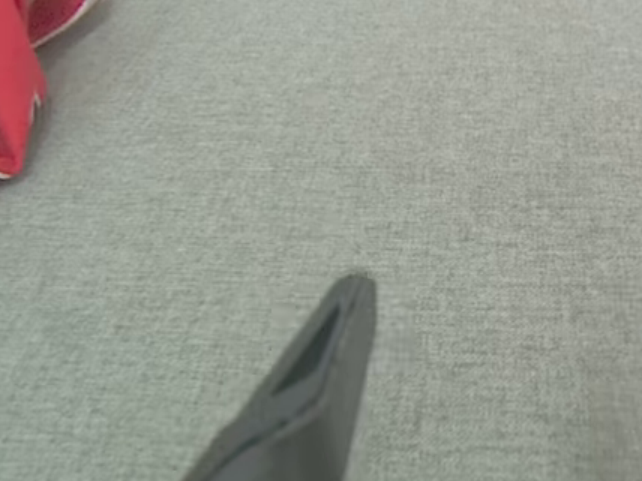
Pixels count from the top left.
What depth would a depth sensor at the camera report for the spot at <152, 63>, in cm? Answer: around 28.3cm
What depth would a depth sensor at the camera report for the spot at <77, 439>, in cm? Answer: around 17.4cm
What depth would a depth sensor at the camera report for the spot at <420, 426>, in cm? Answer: around 15.6cm
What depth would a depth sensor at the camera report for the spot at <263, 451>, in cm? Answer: around 7.9cm
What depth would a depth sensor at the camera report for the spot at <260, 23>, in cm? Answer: around 29.5cm
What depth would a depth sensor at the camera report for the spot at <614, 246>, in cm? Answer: around 17.9cm
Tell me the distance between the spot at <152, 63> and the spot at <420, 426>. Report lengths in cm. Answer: around 18.1cm
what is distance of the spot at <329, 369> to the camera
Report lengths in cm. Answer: around 9.0cm
